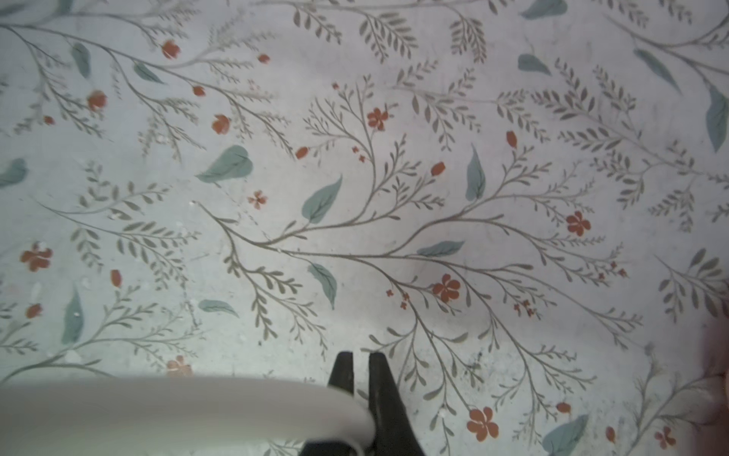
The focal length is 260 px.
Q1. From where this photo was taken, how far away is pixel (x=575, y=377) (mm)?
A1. 154 mm.

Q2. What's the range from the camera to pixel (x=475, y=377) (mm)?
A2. 152 mm.

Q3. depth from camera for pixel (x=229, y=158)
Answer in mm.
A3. 158 mm.

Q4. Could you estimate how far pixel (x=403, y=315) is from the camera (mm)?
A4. 154 mm.

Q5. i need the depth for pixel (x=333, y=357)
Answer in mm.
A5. 151 mm.

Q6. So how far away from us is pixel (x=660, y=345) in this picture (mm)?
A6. 156 mm.

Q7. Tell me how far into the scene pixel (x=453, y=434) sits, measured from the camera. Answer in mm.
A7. 150 mm.

